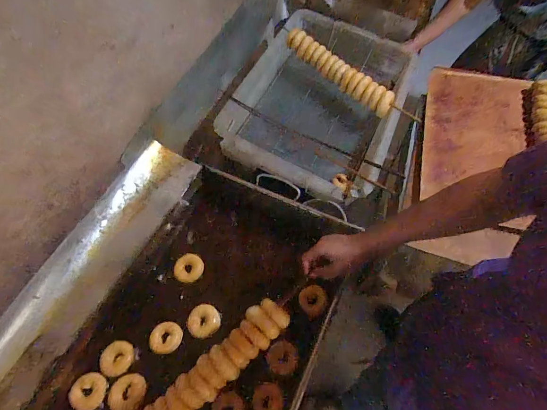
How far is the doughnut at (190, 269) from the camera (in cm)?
86.0
